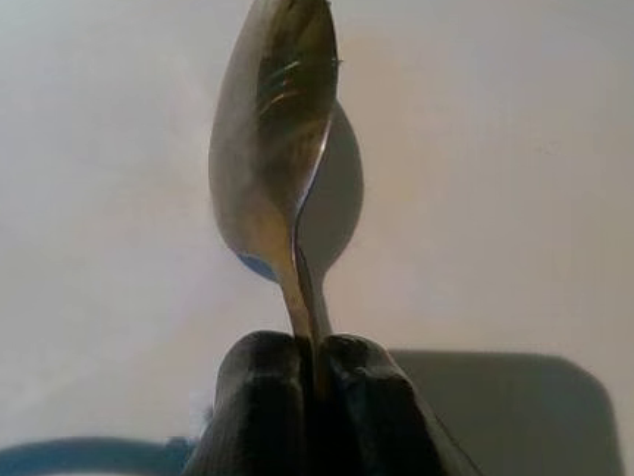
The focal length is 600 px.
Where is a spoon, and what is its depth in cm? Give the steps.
Position in the image: (281, 80)
Edges: (211, 176), (312, 180)
Apparent span = √((312 − 211)² + (180 − 176)²) = 101 px
Actual span ≈ 2.1 cm
Depth = focal length × actual span / apparent span = 600 × 2.1 / 101 = 12.5 cm
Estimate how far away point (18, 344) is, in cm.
10.3
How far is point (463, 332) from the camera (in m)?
0.114
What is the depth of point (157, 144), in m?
0.128
